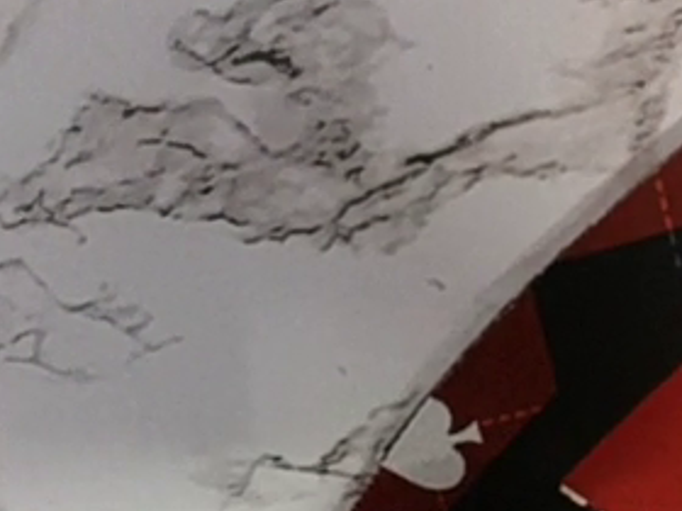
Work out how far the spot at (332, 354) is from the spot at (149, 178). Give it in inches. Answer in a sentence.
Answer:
The distance from the spot at (332, 354) to the spot at (149, 178) is 1.5 in.
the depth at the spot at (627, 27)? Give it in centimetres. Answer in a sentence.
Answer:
In camera coordinates, the spot at (627, 27) has a depth of 10.9 cm.
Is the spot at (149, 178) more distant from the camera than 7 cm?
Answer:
yes
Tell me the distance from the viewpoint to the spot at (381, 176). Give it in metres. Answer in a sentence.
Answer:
Measured from the camera, the spot at (381, 176) is 0.117 m away.
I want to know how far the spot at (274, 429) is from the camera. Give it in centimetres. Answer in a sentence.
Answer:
The depth of the spot at (274, 429) is 12.4 cm.
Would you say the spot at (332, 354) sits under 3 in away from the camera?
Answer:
no
